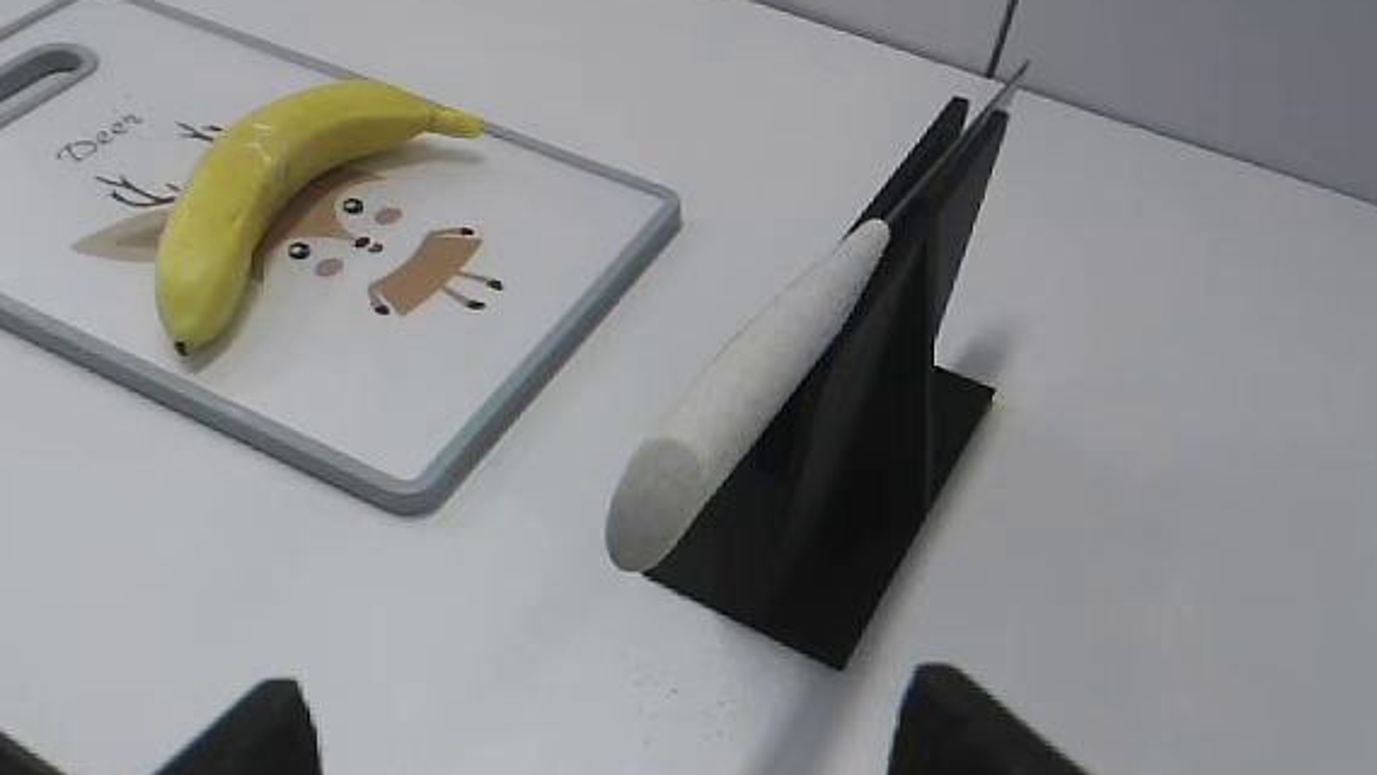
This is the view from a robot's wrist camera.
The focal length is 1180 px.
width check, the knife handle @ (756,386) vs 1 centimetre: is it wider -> Yes.
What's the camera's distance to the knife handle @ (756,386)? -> Roughly 275 millimetres from the viewpoint.
